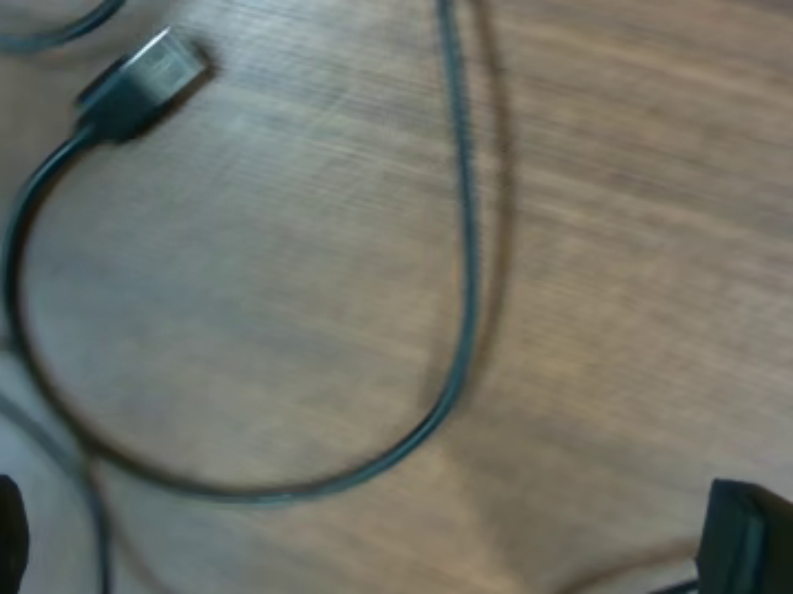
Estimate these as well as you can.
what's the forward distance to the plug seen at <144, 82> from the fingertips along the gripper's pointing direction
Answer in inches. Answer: Around 3.8 inches.
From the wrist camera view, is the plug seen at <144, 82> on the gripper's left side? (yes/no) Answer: Yes.
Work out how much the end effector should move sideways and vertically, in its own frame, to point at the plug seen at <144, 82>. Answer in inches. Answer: 2.1 inches left; 1.5 inches up.
